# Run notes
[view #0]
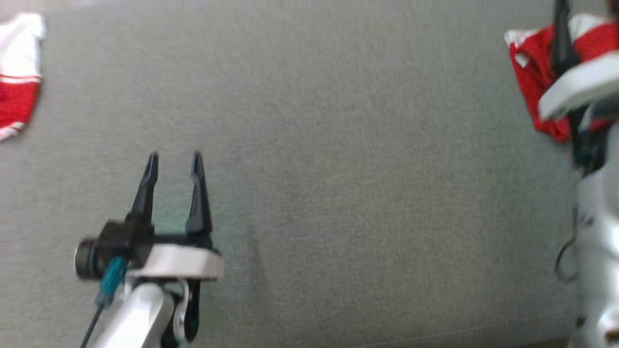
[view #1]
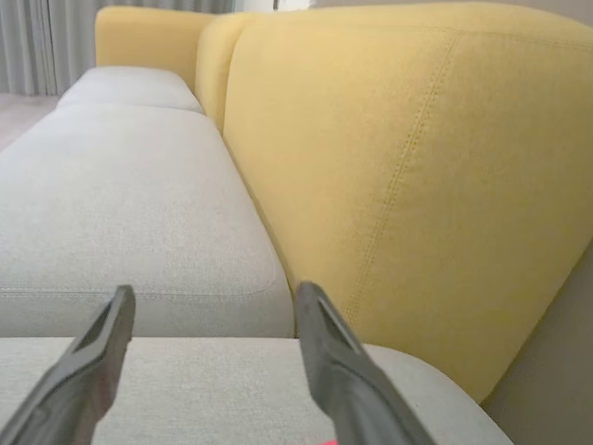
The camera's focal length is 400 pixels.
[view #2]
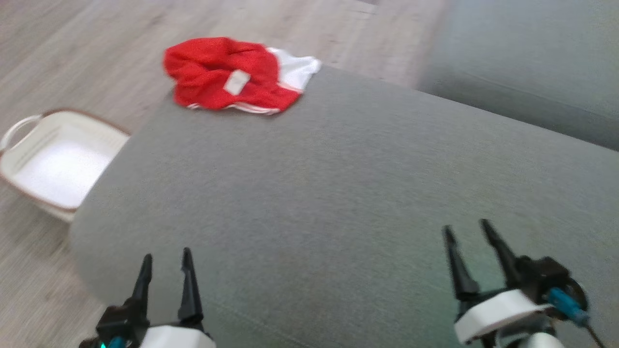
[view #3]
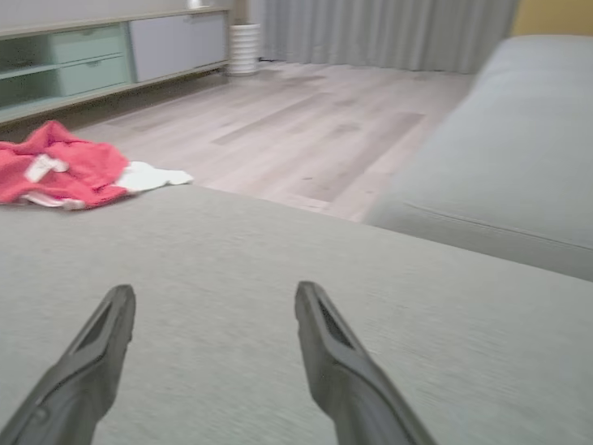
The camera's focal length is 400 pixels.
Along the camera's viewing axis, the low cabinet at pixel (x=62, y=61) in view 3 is 73 inches out.
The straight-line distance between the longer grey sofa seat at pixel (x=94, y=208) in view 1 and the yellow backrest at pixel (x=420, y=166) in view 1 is 17 inches.
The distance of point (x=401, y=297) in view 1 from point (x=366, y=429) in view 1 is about 18 inches.
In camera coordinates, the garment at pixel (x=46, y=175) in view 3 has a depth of 17 inches.
